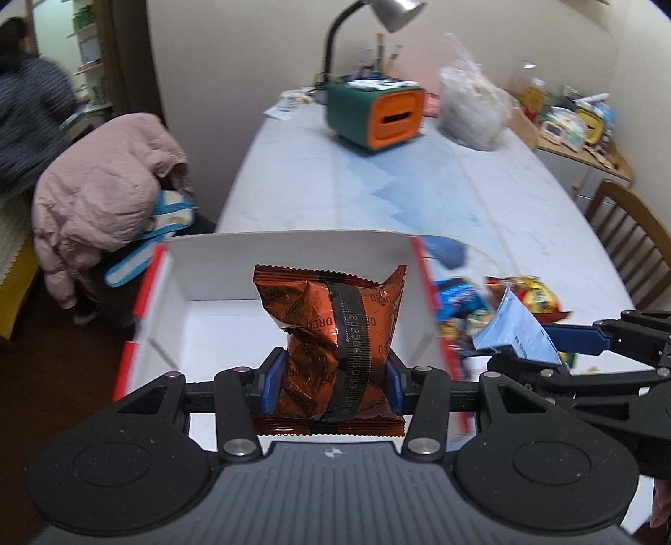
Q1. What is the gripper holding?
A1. A shiny copper-brown snack packet

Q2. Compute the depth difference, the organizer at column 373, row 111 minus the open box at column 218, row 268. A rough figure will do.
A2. Around 0.19 m.

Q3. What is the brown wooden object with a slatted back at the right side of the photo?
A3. It is a wooden chair.

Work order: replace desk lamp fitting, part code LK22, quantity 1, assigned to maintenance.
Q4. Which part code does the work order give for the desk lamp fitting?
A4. LK22

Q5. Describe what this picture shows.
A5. A black gripper holds a packet in front of an open white box with red edges, beside a long white table with a lamp, snack packets and other items on it.

